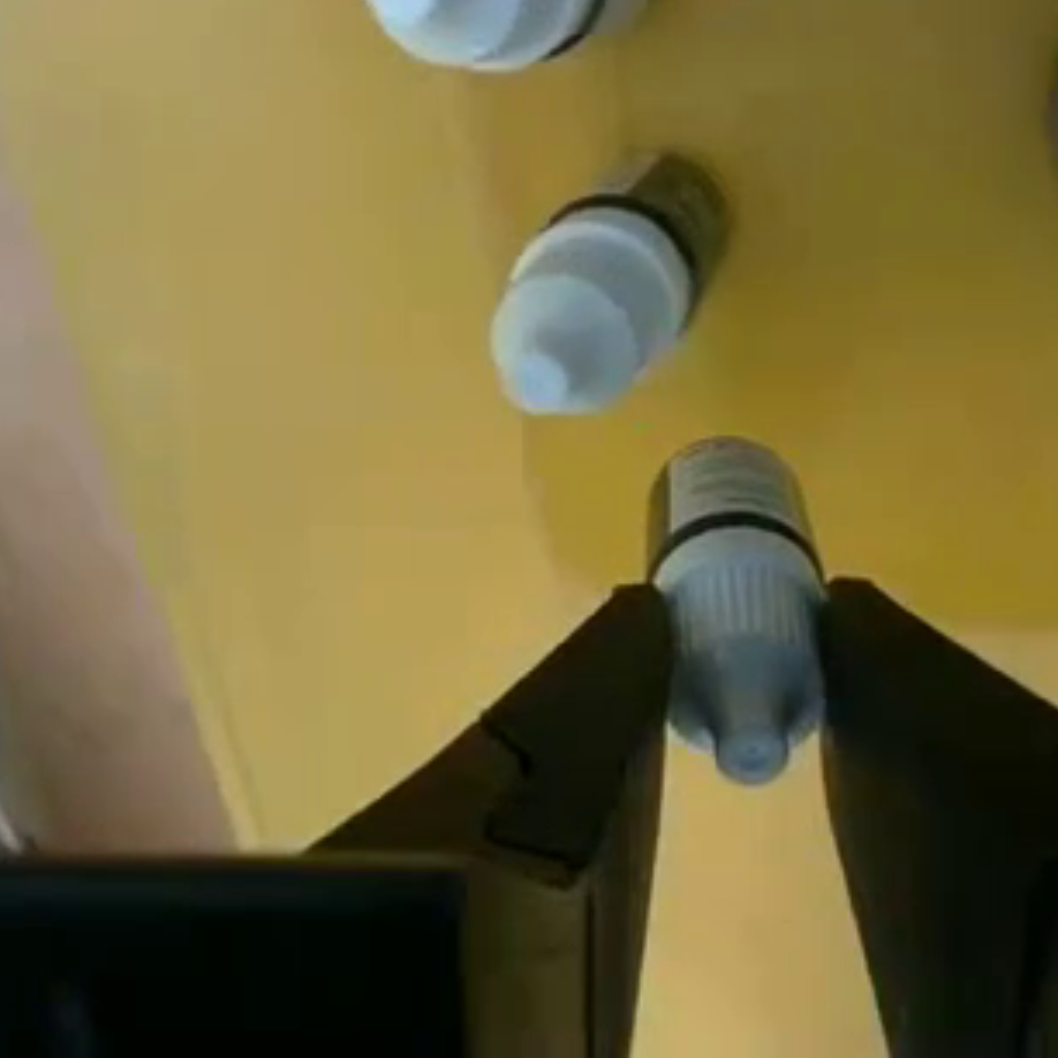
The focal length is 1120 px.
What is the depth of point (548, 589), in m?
0.171
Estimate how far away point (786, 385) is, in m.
0.147
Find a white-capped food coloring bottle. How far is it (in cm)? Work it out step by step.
Pixel: (734, 592)
Edge pixels: (669, 610), (817, 610)
Apparent size = 817 - 669 = 148 px
Actual size ≈ 1.3 cm
Distance = focal length · actual size / apparent size = 1120 · 1.3 / 148 = 9.8 cm
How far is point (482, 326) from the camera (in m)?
0.153
